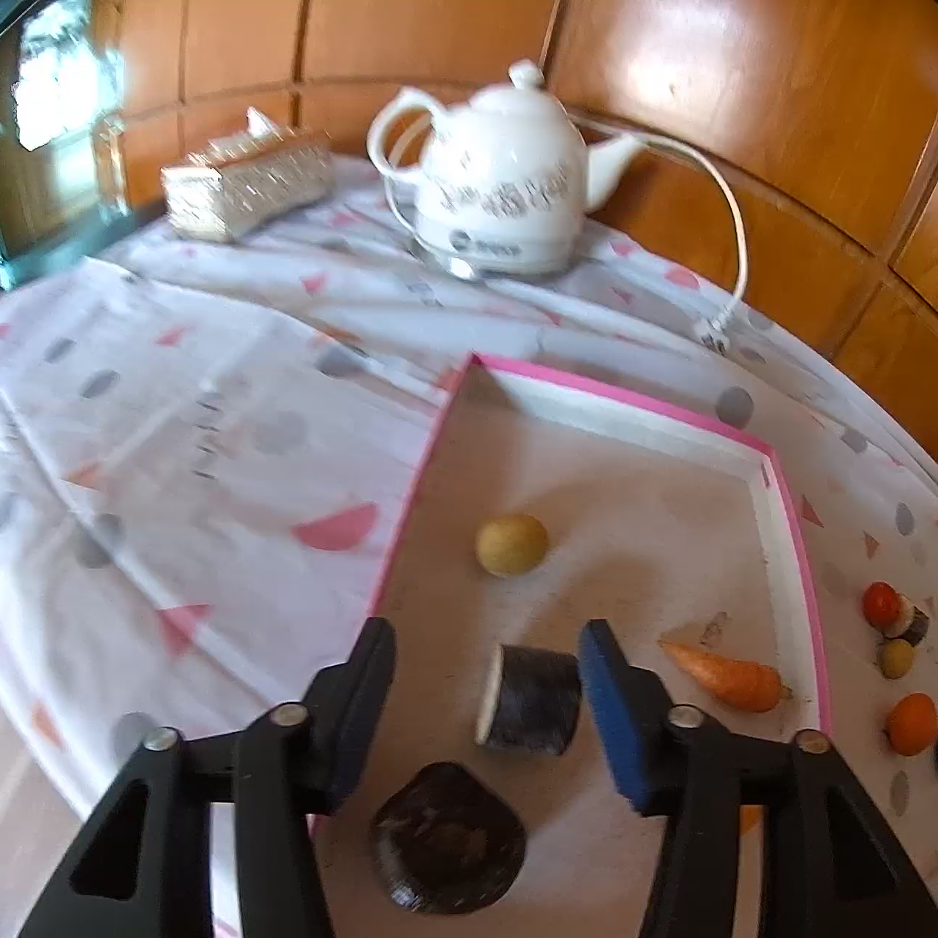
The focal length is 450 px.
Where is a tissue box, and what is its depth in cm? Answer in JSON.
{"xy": [243, 183], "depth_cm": 30.9}
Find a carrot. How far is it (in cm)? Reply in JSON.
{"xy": [726, 674], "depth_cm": 15.8}
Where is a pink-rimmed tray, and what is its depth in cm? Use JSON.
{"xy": [786, 513], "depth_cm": 20.2}
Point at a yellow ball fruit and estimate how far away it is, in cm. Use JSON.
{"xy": [512, 546], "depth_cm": 17.0}
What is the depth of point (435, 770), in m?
0.119
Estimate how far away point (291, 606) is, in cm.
16.3
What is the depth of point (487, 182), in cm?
27.3
